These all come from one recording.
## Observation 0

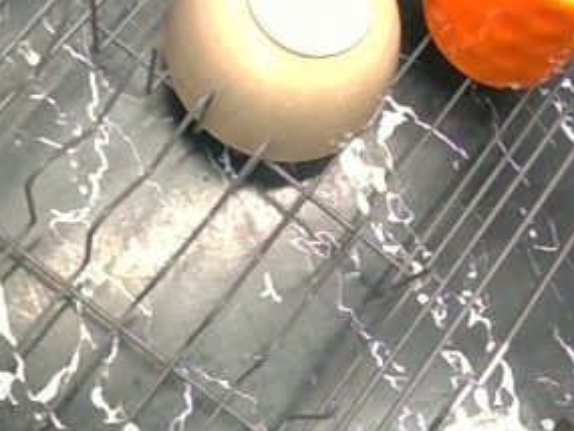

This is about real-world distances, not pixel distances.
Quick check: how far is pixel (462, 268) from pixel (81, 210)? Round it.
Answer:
20 centimetres
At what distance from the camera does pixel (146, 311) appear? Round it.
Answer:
43 centimetres
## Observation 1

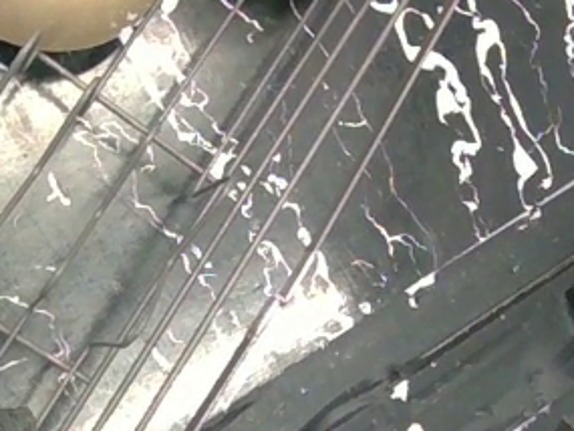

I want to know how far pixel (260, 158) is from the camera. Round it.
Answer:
45 centimetres
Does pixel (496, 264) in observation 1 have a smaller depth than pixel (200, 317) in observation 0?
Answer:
no
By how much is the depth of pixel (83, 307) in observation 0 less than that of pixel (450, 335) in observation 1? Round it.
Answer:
7 centimetres
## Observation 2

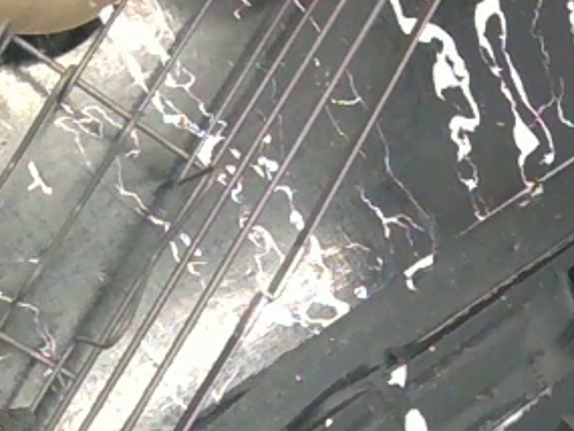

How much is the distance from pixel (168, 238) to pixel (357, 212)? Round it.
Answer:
10 centimetres
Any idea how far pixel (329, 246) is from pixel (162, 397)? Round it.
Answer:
11 centimetres
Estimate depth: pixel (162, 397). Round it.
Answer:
41 centimetres
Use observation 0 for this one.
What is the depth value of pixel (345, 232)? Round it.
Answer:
46 centimetres
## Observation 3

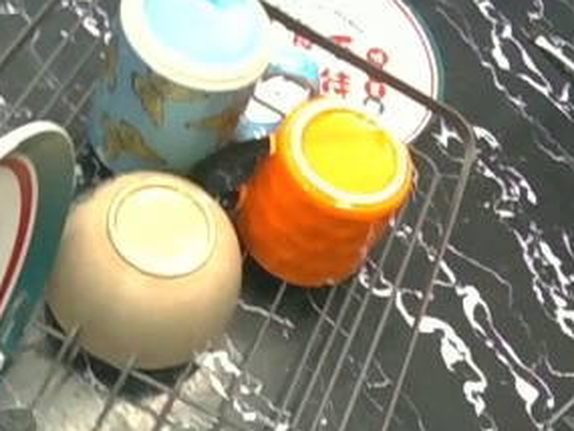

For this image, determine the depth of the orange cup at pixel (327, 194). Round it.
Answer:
48 centimetres
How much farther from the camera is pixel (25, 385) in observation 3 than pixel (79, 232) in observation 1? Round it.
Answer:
8 centimetres
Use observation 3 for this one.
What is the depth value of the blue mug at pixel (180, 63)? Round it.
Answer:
46 centimetres
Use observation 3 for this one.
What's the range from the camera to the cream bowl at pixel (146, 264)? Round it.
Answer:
45 centimetres
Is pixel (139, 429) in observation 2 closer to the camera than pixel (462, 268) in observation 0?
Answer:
yes
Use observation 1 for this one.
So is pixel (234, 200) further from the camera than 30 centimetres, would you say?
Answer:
yes
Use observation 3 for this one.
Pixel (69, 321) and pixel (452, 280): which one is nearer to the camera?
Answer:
pixel (69, 321)
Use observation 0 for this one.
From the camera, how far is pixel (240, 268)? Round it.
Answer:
44 centimetres
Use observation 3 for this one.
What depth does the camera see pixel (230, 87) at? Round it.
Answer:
47 centimetres
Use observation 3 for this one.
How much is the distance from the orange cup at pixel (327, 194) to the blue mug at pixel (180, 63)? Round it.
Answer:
10 centimetres
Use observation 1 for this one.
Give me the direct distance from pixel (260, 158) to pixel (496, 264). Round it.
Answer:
16 centimetres
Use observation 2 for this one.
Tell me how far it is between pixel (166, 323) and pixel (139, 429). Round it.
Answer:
5 centimetres
